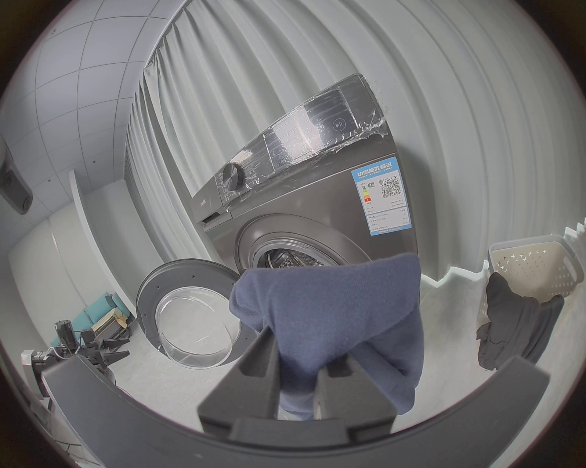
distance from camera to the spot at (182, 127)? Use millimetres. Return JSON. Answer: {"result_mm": 1039}
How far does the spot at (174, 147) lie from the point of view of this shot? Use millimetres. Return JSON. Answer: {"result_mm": 1161}
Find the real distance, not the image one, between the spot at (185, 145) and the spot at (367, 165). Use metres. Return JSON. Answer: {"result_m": 1.549}
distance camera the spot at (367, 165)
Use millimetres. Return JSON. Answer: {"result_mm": 203}
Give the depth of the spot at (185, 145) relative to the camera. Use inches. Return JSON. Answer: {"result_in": 43.7}
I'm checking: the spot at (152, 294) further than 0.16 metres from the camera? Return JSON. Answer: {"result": true}
